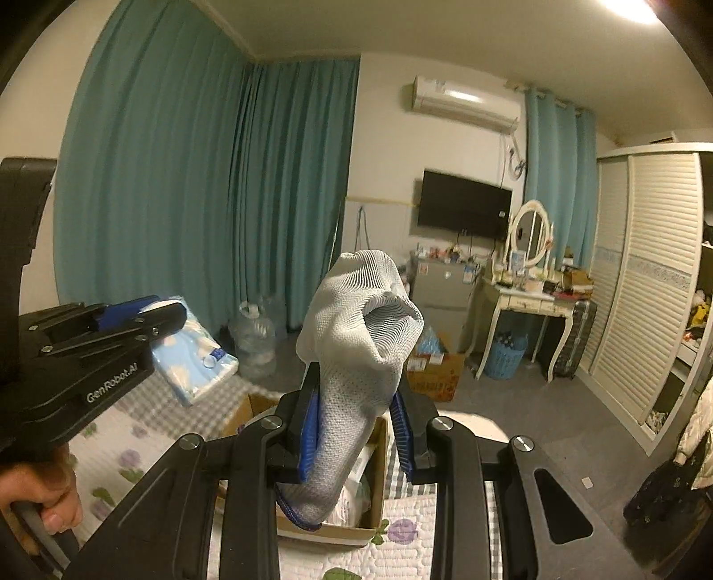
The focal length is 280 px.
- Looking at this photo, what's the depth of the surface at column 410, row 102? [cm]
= 169.8
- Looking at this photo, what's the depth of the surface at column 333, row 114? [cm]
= 179.9
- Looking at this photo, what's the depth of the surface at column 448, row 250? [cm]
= 189.4
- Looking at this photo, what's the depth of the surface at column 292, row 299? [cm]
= 221.0
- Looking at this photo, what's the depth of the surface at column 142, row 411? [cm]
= 39.0
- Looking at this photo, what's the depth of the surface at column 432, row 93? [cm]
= 151.0
